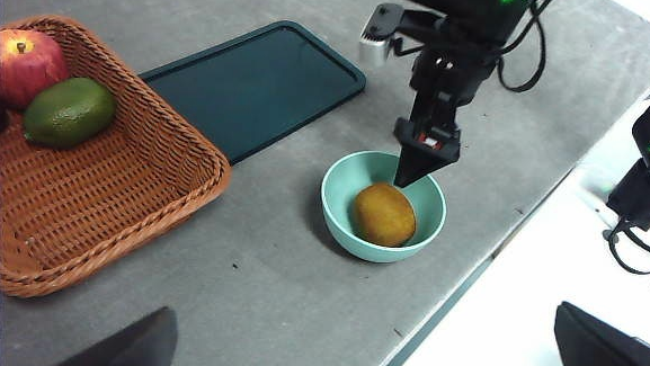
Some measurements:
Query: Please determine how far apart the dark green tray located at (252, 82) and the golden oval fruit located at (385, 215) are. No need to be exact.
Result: Around 26 cm.
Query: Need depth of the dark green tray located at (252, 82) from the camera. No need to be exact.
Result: Around 62 cm.
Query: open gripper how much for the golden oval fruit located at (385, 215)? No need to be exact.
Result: Around 6 cm.
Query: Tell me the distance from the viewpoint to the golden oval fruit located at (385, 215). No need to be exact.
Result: Around 48 cm.
